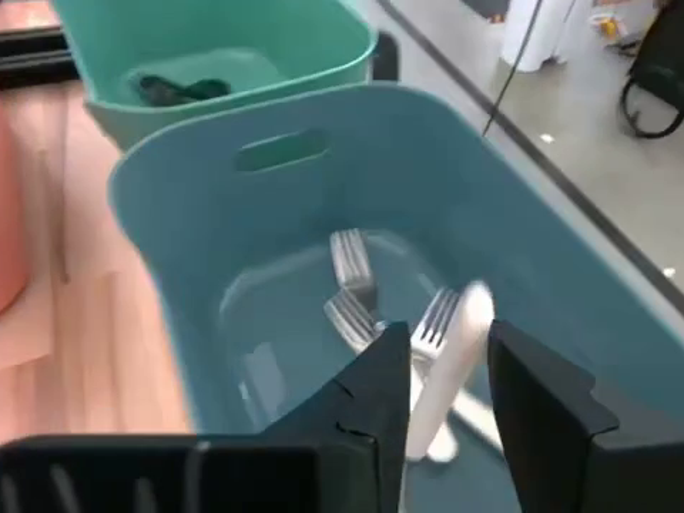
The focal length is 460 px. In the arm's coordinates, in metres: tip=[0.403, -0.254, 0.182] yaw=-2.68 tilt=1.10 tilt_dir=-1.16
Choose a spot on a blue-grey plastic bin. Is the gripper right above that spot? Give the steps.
Blue-grey plastic bin: at (170, 193)
Going straight down, the gripper lands: below the picture
Error right in the picture ≈ -0.131 m
Error up in the picture ≈ 0.127 m
Picture right, in the arm's axes = (cos(yaw), sin(yaw)) = (cos(-2.68), sin(-2.68)) = (-0.895, -0.445)
Picture up, in the arm's axes = (-sin(yaw), cos(yaw)) = (0.445, -0.895)
Move = error right × picture right + error up × picture up = -0.131 × (-0.895, -0.445) + 0.127 × (0.445, -0.895) = (0.174, -0.055) m
New position = tip + move = (0.403, -0.254) + (0.174, -0.055) = (0.577, -0.309) m
Length of the move = √(0.174² + (-0.055)²) = 0.182 m
Lined up (within 0.02 m)? 0.182 ≥ 0.02, so no
